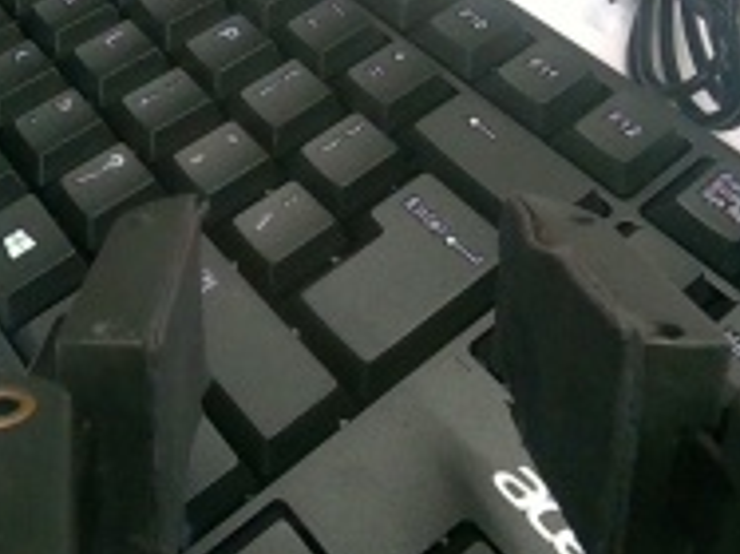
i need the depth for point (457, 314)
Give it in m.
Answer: 0.141 m
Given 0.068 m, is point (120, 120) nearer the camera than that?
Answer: No
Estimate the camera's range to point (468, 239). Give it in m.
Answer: 0.146 m
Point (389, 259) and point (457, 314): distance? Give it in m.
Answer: 0.014 m
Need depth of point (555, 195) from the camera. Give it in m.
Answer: 0.151 m
